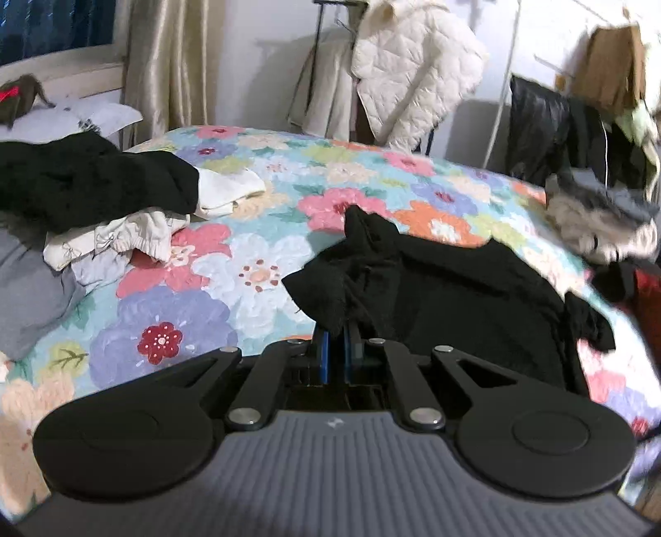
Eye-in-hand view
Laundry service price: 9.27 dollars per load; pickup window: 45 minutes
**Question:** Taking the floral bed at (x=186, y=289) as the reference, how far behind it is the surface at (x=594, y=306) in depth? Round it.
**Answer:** 7 centimeters

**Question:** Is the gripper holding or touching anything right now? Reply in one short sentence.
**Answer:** The gripper's tips appear to be at the edge of a piece of black fabric, though it's hard to tell whether they are gripping it.

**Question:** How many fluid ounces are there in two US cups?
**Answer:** 16 fluid ounces

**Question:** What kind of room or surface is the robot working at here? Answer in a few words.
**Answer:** A bed in a bedroom

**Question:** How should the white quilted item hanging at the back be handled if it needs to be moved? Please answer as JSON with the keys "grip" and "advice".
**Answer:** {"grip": "gentle but secure, on a thick fold of fabric", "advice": "Lift it clear of the rack before pulling it away, so it doesn't snag or tip the rack."}

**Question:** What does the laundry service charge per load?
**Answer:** 9.27 dollars per load

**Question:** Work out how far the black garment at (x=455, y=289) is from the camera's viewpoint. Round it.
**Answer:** 37 centimeters

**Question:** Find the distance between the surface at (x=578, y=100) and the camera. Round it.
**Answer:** 92 centimeters

